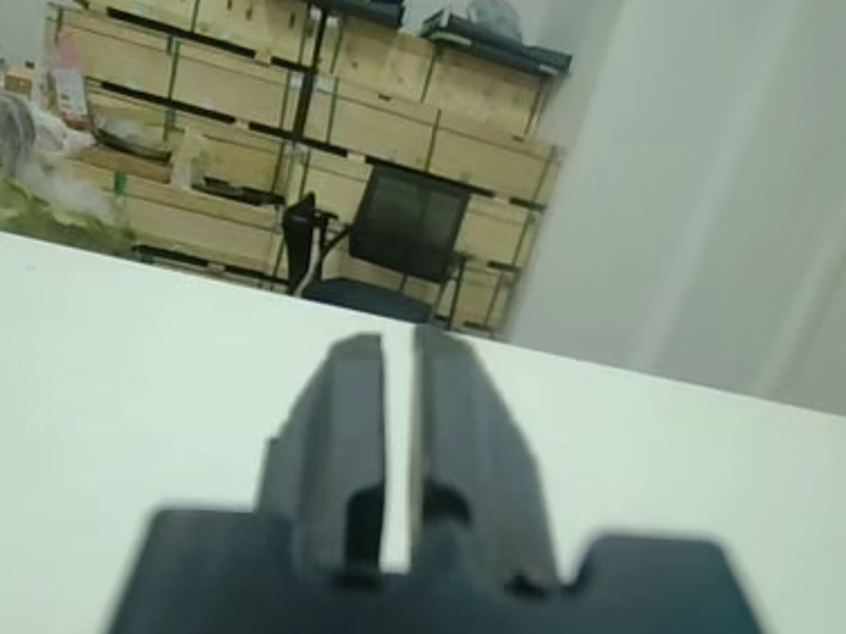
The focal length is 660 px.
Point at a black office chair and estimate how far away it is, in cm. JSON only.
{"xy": [394, 230], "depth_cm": 249.7}
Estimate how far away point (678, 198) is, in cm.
268.0
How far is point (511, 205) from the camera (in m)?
2.735
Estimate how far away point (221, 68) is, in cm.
258.4
